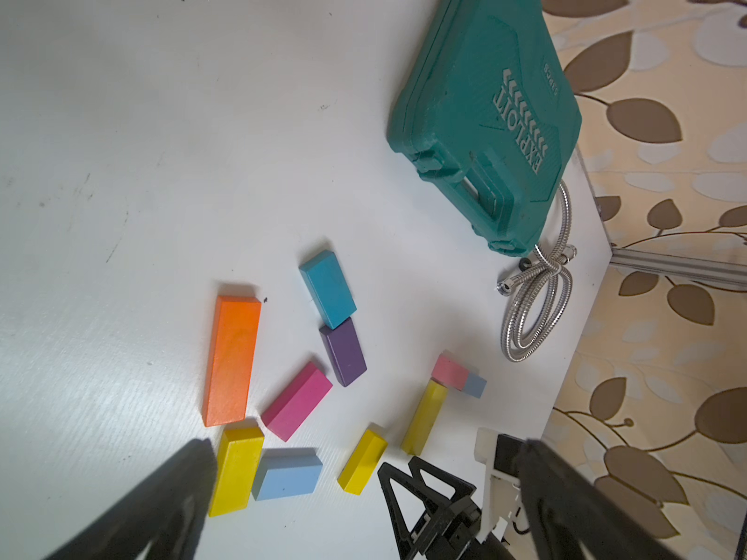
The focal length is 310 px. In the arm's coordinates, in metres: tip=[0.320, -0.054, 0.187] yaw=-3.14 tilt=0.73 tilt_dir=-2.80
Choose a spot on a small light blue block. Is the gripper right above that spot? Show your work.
Small light blue block: at (475, 385)
Going straight down, the gripper lands at: (216, 311)
Offset right in the image ≈ 0.324 m
Offset up in the image ≈ -0.177 m
Image right, in the arm's axes = (cos(yaw), sin(yaw)) = (cos(-3.14), sin(-3.14)) = (-1.000, -0.002)
Image up, in the arm's axes = (-sin(yaw), cos(yaw)) = (0.002, -1.000)
Move = offset right * image right + offset up * image up = 0.324 * (-1.000, -0.002) + (-0.177) * (0.002, -1.000) = (-0.324, 0.176) m
Target = tip + move = (0.320, -0.054) + (-0.324, 0.176) = (-0.004, 0.122) m
Distance to move = sqrt((-0.324)^2 + 0.176^2) = 0.369 m
Lined up (within 0.02 m)? 0.369 >= 0.02, so no
